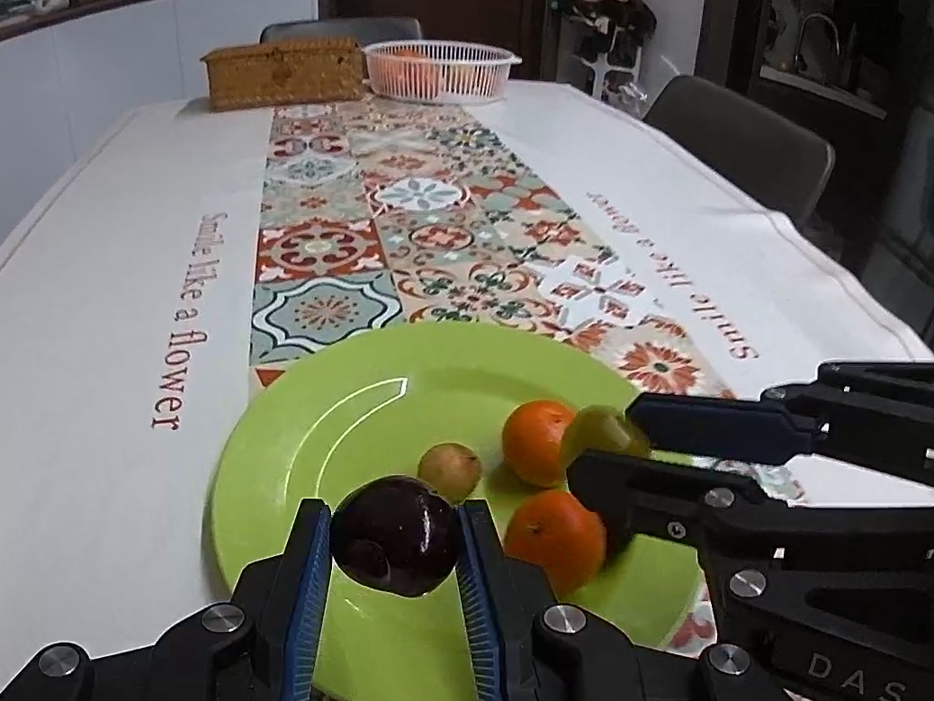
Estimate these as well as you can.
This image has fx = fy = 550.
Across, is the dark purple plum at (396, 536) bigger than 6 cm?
nope
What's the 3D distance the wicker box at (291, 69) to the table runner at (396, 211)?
47.6 cm
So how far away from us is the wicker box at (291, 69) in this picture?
77.4 cm
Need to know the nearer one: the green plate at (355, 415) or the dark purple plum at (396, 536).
the dark purple plum
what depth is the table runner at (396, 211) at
48.2 cm
